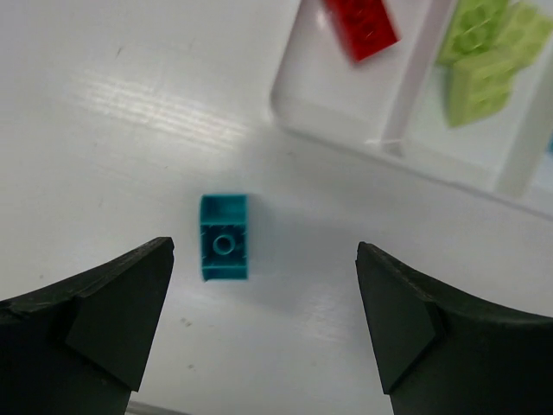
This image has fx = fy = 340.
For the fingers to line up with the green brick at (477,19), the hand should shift 5.5 in right.
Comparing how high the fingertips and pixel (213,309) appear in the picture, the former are higher.
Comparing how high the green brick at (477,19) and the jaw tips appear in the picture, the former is higher.
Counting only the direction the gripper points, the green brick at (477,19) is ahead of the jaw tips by 6.4 in.
